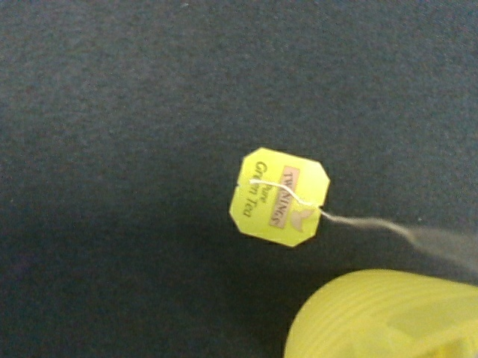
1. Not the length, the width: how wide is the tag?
2.7 centimeters
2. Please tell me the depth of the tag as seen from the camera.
14.7 centimeters
